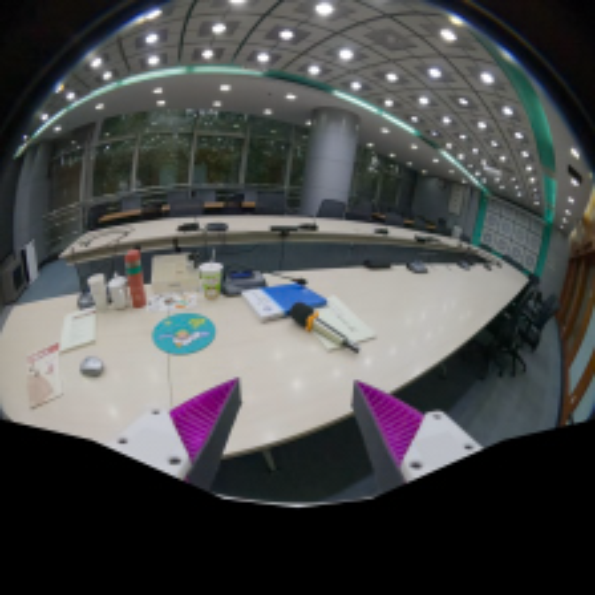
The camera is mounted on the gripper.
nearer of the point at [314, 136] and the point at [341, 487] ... The point at [341, 487].
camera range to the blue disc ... 670mm.
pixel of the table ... [399, 320]
